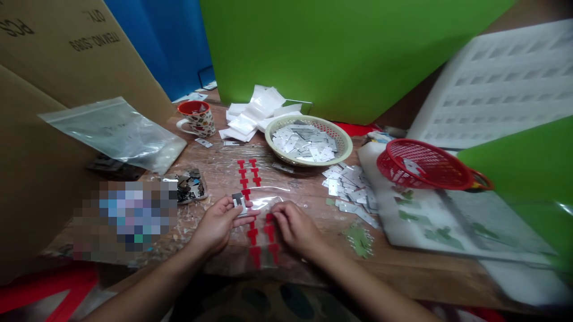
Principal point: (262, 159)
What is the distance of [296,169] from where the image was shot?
1.335 feet

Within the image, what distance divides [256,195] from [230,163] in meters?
0.137

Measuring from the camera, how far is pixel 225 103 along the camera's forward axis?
0.542 m

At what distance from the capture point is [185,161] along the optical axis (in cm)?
39.6

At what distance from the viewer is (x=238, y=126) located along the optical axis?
45.5 cm

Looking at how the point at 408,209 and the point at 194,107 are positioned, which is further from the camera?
the point at 194,107

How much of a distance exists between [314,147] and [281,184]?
0.163 meters

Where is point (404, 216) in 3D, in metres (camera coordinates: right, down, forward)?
(0.285, 0.152, 0.283)

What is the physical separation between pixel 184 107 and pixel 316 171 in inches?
16.65

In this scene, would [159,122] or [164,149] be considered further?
[159,122]

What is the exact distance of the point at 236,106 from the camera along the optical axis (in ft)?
1.599

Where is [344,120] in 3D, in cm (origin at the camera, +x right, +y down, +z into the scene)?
(31.7, -20.1, 54.4)

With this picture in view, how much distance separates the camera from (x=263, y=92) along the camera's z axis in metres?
0.470

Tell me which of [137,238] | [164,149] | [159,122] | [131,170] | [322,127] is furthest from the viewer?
[159,122]

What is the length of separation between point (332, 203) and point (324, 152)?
17.7 cm

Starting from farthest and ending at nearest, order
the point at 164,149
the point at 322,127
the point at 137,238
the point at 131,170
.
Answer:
1. the point at 322,127
2. the point at 164,149
3. the point at 131,170
4. the point at 137,238

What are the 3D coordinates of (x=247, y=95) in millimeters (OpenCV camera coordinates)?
(-53, -299, 493)

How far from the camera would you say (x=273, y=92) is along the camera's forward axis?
47.7 cm

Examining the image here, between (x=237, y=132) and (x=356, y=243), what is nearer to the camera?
(x=356, y=243)

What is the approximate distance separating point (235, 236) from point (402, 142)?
0.475 meters

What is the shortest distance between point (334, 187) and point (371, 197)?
93mm

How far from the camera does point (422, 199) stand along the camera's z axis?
31.7 centimetres

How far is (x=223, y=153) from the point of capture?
42.4 cm
